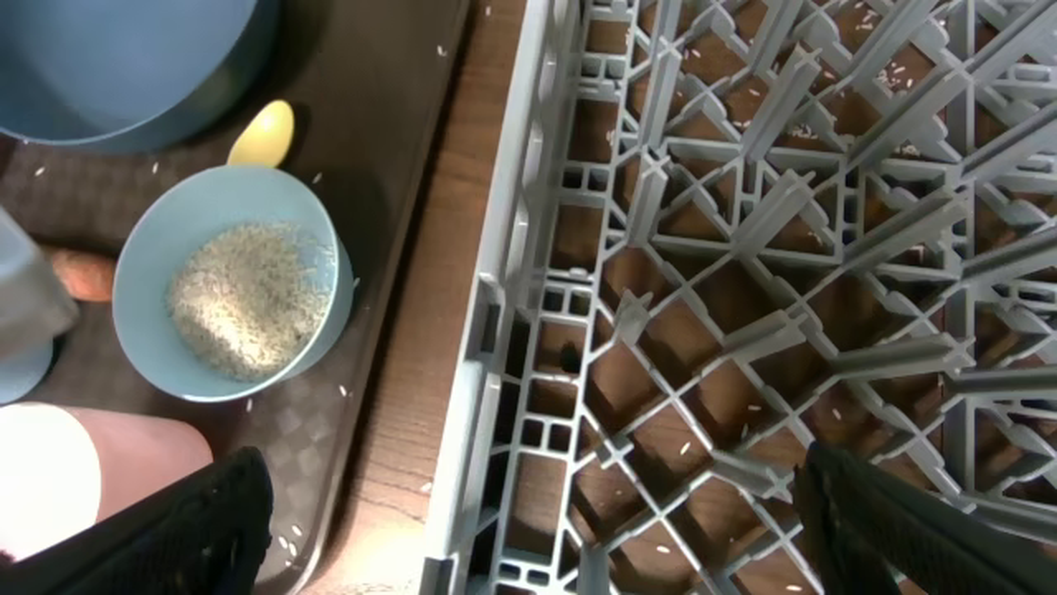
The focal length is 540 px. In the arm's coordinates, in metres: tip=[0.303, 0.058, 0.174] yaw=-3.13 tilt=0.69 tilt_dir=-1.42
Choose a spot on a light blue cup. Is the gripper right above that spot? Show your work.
Light blue cup: at (236, 195)
Where the gripper would land: (566, 454)
Error right in the image ≈ -0.173 m
Error up in the image ≈ 0.132 m
Image right, in the arm's axes = (cos(yaw), sin(yaw)) = (cos(-3.13), sin(-3.13)) = (-1.000, -0.012)
Image up, in the arm's axes = (-sin(yaw), cos(yaw)) = (0.012, -1.000)
Move = error right × image right + error up × image up = -0.173 × (-1.000, -0.012) + 0.132 × (0.012, -1.000) = (0.175, -0.130) m
New position = tip + move = (0.303, 0.058) + (0.175, -0.130) = (0.478, -0.072) m
Length of the move = √(0.175² + (-0.130)²) = 0.218 m
Lined up (within 0.02 m)? 0.218 ≥ 0.02, so no
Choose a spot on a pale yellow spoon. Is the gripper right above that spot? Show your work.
Pale yellow spoon: at (261, 146)
Where the gripper would land: (566, 454)
Error right in the image ≈ -0.177 m
Error up in the image ≈ 0.173 m
Image right, in the arm's axes = (cos(yaw), sin(yaw)) = (cos(-3.13), sin(-3.13)) = (-1.000, -0.012)
Image up, in the arm's axes = (-sin(yaw), cos(yaw)) = (0.012, -1.000)
Move = error right × image right + error up × image up = -0.177 × (-1.000, -0.012) + 0.173 × (0.012, -1.000) = (0.179, -0.171) m
New position = tip + move = (0.303, 0.058) + (0.179, -0.171) = (0.482, -0.113) m
Length of the move = √(0.179² + (-0.171)²) = 0.248 m
Lined up (within 0.02 m)? 0.248 ≥ 0.02, so no
